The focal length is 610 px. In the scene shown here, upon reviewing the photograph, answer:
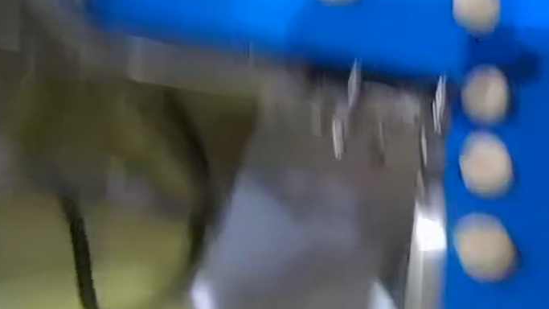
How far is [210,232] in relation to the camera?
124.5 centimetres

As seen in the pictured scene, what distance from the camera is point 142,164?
1.221m

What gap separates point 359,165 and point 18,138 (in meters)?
0.688

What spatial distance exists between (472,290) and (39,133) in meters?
1.052

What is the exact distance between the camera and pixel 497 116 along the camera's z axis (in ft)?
2.010

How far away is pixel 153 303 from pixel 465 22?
3.099 ft

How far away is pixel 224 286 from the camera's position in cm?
124.9

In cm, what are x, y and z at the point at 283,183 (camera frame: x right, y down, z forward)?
(2.5, 5.8, 123.7)

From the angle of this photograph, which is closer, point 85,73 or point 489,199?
point 489,199

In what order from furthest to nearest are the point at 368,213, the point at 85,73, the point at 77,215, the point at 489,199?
the point at 77,215, the point at 368,213, the point at 85,73, the point at 489,199

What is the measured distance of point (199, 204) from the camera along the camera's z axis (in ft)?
4.049

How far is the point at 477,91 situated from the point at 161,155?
729 millimetres

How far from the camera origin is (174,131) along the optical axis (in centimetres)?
120.4

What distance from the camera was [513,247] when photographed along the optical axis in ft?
1.848

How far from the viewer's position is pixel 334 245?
124.5 cm

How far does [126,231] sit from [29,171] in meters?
0.232

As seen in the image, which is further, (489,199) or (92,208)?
(92,208)

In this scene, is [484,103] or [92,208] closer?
[484,103]

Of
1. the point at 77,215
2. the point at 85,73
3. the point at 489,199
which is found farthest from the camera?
the point at 77,215

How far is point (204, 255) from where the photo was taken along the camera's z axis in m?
1.245

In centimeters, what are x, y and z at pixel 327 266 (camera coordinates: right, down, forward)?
(11.3, 22.8, 124.8)

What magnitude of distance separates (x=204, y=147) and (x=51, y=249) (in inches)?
15.18

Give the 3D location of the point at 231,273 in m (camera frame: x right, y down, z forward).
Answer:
(-0.073, 0.232, 1.251)
